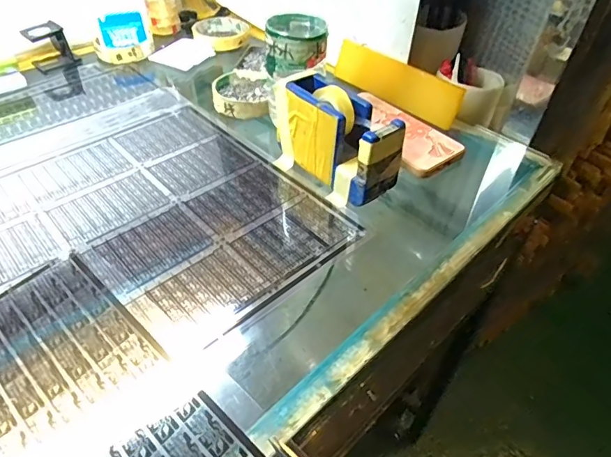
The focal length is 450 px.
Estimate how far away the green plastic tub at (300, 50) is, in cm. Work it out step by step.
Opposite edges: (284, 13), (284, 77)
Actual span: about 6.8 cm
Span in the image = 77 - 13 = 64 px
Depth = focal length * actual span / span in the image = 450 * 6.8 / 64 = 47.8 cm
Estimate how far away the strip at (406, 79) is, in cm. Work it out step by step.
Opposite edges: (338, 58), (458, 110)
Actual span: about 16.8 cm
Span in the image = sqrt((458 - 338)^2 + (110 - 58)^2) = 131 px
Depth = focal length * actual span / span in the image = 450 * 16.8 / 131 = 57.7 cm
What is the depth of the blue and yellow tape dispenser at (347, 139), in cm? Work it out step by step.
Opposite edges: (340, 86), (340, 206)
Actual span: about 11.6 cm
Span in the image = 206 - 86 = 120 px
Depth = focal length * actual span / span in the image = 450 * 11.6 / 120 = 43.5 cm
